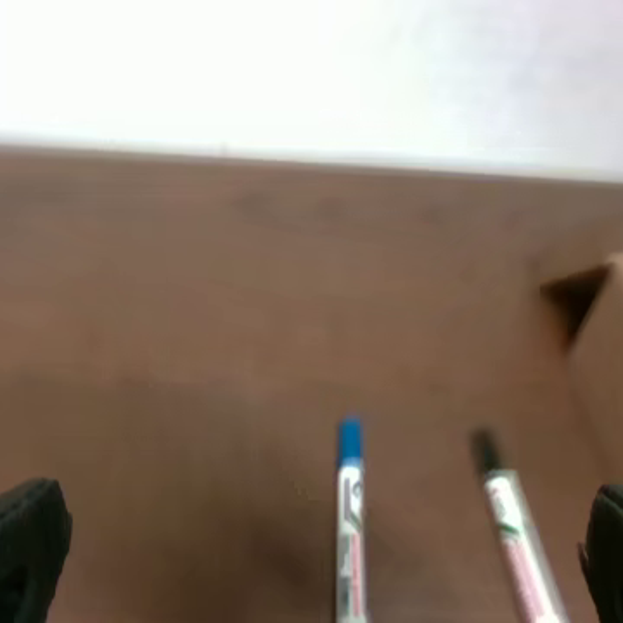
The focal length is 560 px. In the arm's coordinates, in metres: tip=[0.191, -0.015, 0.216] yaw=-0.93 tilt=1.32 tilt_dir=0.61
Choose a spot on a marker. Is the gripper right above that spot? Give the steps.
Marker: pixel (532, 577)
Spot straight below the gripper: below the image
Offset right in the image ~ 0.148 m
Offset up in the image ~ 0.099 m
Image right, in the arm's axes = (cos(yaw), sin(yaw)) = (cos(-0.93), sin(-0.93)) = (0.598, -0.802)
Image up, in the arm's axes = (-sin(yaw), cos(yaw)) = (0.802, 0.598)
Move = offset right * image right + offset up * image up = 0.148 * (0.598, -0.802) + 0.099 * (0.802, 0.598) = (0.168, -0.059) m
Target = tip + move = (0.191, -0.015) + (0.168, -0.059) = (0.359, -0.074) m
Distance to move = sqrt(0.168**2 + (-0.059)**2) = 0.178 m
Lined up (within 0.02 m)? 0.178 >= 0.02, so no
